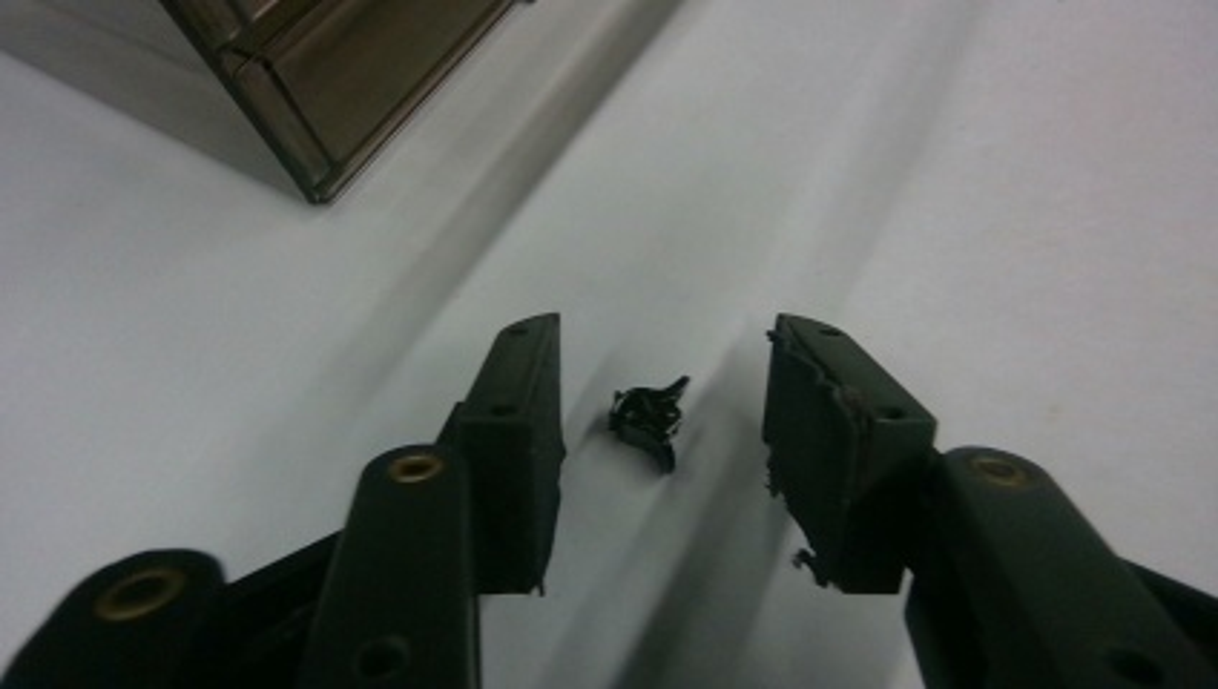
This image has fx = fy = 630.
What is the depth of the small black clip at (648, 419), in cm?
11.4
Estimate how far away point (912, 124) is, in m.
0.140
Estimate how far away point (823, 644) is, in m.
0.098
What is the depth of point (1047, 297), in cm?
12.1
